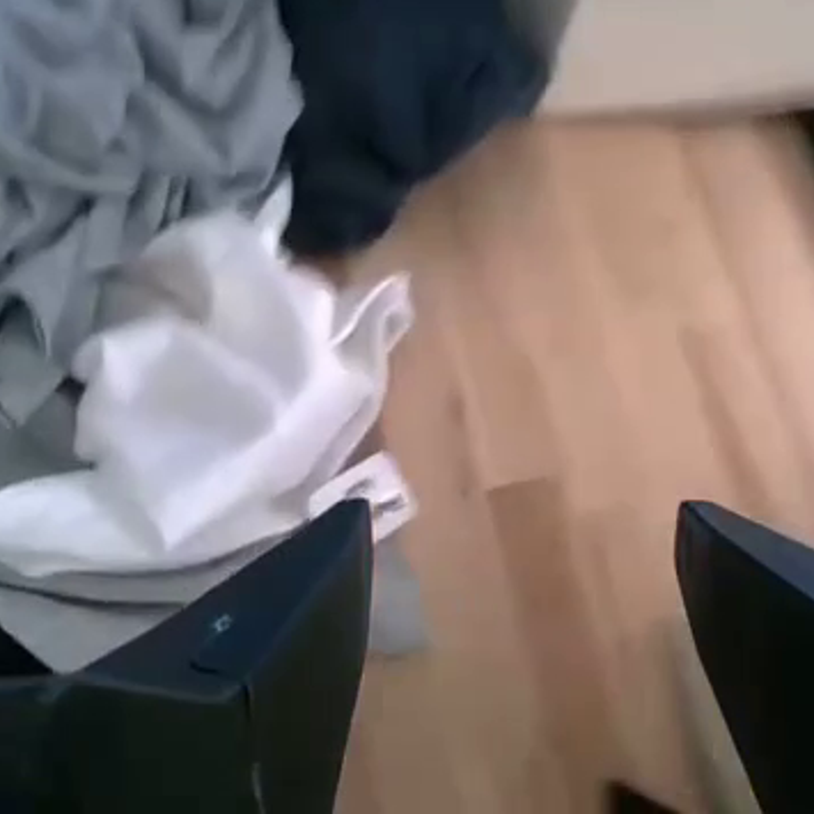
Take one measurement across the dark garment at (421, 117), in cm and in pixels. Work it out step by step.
Actual size ≈ 11.0 cm
Edges: (295, 121), (511, 115)
Apparent size = √((511 - 295)² + (121 - 115)²) = 216 px
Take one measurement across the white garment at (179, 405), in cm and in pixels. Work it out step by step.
Actual size ≈ 10.8 cm
Edges: (81, 351), (319, 484)
Apparent size = √((319 - 81)² + (484 - 351)²) = 273 px
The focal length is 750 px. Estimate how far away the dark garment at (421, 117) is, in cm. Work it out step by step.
Depth = focal length · actual size / apparent size = 750 · 11.0 / 216 = 38.2 cm
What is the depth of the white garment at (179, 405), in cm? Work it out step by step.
Depth = focal length · actual size / apparent size = 750 · 10.8 / 273 = 29.7 cm
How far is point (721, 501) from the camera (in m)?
0.397
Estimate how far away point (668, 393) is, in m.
0.410
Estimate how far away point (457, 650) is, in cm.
34.4
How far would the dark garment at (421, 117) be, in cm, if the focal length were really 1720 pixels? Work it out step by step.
Depth = focal length · actual size / apparent size = 1720 · 11.0 / 216 = 87.6 cm
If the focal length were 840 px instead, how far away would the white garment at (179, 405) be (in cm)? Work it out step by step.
Depth = focal length · actual size / apparent size = 840 · 10.8 / 273 = 33.2 cm
